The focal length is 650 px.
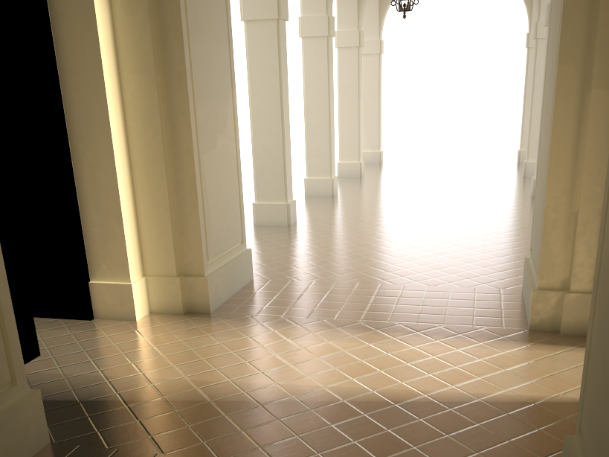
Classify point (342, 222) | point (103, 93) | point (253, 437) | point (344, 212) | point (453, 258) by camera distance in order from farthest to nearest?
point (344, 212) > point (342, 222) > point (453, 258) > point (103, 93) > point (253, 437)

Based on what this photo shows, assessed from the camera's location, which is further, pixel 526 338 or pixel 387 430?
pixel 526 338

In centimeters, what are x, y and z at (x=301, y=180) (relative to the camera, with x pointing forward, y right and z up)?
(1947, -8, 137)

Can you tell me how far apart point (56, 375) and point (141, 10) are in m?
3.67

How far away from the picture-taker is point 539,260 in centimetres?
649

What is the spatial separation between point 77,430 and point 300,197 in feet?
38.4

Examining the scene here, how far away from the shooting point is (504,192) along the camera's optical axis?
1593 centimetres

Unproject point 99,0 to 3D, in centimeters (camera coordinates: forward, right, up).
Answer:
(679, -198, 217)

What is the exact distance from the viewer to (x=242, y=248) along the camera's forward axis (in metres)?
8.58

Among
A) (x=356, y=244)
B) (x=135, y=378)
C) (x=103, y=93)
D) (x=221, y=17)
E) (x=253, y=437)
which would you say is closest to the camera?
(x=253, y=437)

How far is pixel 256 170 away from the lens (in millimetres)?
12526

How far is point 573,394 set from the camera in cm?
505

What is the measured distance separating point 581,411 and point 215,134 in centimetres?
541

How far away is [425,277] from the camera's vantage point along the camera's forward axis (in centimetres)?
865

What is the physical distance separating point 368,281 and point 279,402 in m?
3.66

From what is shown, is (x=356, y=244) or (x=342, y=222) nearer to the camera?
(x=356, y=244)

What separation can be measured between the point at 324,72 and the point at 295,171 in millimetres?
6439

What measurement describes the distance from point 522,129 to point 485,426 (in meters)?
19.0

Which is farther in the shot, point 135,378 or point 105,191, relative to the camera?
point 105,191

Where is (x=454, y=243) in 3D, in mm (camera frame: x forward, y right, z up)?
(10650, 2448, -236)

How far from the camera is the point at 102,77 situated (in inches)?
269

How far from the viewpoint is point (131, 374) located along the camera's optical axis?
19.0 feet

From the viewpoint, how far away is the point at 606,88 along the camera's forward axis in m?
5.94
